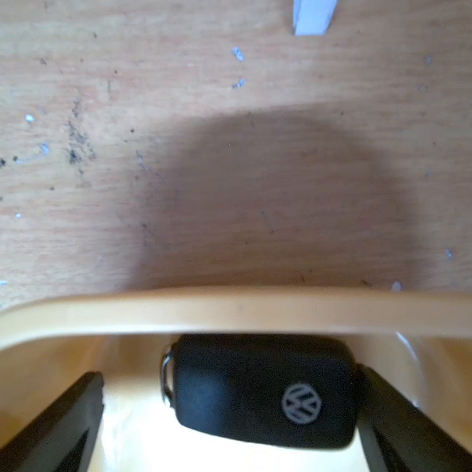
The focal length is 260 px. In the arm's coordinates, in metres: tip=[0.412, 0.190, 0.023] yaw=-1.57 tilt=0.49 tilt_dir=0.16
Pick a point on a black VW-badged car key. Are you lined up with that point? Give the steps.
Black VW-badged car key: pixel (264, 392)
Where the gripper would land: (223, 384)
Offset right in the image ≈ 0.014 m
Offset up in the image ≈ 0.003 m
Image right, in the arm's axes = (cos(yaw), sin(yaw)) = (cos(-1.57), sin(-1.57)) = (0.001, -1.000)
Image up, in the arm's axes = (-sin(yaw), cos(yaw)) = (1.000, 0.001)
Move = offset right × image right + offset up × image up = 0.014 × (0.001, -1.000) + 0.003 × (1.000, 0.001) = (0.003, -0.014) m
New position = tip + move = (0.412, 0.190) + (0.003, -0.014) = (0.415, 0.176) m
Distance to move = √(0.003² + (-0.014)²) = 0.014 m
Lined up (within 0.02 m)? 0.014 < 0.02, so yes
